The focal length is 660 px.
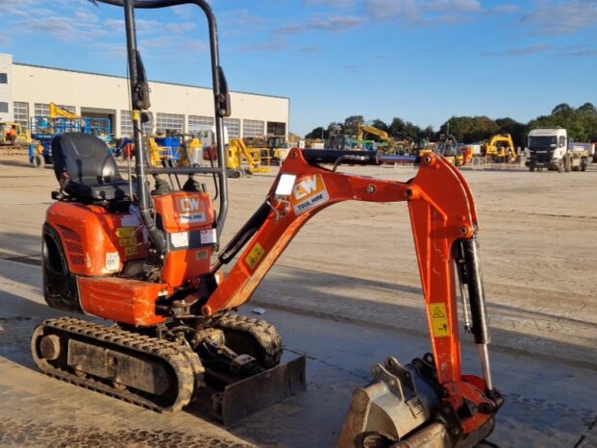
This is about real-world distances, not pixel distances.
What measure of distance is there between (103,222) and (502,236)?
9.86 metres

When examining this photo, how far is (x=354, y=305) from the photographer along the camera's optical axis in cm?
733

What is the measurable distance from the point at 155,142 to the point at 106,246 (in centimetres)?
2985

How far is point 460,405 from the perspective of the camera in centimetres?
349

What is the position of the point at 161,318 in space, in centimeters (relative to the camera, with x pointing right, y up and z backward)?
(-98, -68, -469)

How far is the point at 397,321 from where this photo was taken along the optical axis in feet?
22.0

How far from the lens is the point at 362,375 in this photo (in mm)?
5230

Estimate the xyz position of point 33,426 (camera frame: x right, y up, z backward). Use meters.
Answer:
(-1.73, -1.32, -4.24)

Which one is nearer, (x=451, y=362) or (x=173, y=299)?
(x=451, y=362)

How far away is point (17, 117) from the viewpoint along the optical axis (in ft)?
242

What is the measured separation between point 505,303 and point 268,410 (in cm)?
396

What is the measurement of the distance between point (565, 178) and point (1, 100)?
59.8m

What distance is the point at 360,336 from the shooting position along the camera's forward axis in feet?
20.3

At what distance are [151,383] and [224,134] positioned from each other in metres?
1.90

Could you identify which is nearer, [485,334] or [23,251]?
[485,334]

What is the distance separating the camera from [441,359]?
3533 millimetres

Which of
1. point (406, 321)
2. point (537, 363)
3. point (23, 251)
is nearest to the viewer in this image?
point (537, 363)

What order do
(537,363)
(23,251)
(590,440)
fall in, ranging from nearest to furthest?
(590,440)
(537,363)
(23,251)

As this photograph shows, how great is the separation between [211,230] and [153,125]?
0.91m

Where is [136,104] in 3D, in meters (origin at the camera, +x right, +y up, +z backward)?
(-1.07, 0.79, -4.33)

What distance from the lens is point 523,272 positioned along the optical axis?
9374 mm

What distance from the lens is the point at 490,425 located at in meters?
3.76

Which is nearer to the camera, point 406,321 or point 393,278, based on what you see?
point 406,321
